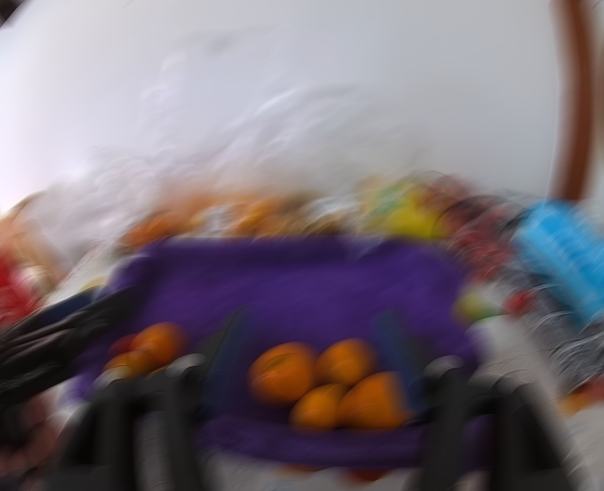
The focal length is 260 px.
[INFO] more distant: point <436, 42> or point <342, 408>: point <436, 42>
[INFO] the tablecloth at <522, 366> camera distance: 152 millimetres
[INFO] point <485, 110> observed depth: 315 millimetres
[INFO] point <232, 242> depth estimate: 305 millimetres
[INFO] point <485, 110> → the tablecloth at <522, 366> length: 389 millimetres
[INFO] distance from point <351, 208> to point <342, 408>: 188 millimetres
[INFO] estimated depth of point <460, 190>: 337 millimetres
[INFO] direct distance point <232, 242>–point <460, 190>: 333 millimetres
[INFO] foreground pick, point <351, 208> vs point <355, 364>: point <355, 364>
